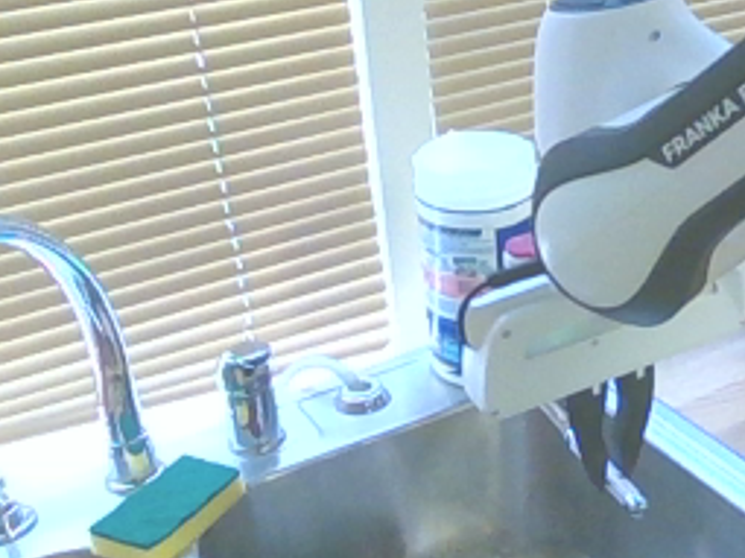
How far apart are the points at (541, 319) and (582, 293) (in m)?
0.142
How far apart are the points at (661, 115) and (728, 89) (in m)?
0.038
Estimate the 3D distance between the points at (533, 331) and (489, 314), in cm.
2.9
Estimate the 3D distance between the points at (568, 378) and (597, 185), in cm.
22.6
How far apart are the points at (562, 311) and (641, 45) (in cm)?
17.6
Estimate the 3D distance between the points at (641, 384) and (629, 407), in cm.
1.8
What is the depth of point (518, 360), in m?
0.703
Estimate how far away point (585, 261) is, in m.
0.545
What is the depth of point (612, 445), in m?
0.783
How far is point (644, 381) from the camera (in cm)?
77.1
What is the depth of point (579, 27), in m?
0.621
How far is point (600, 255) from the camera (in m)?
0.538
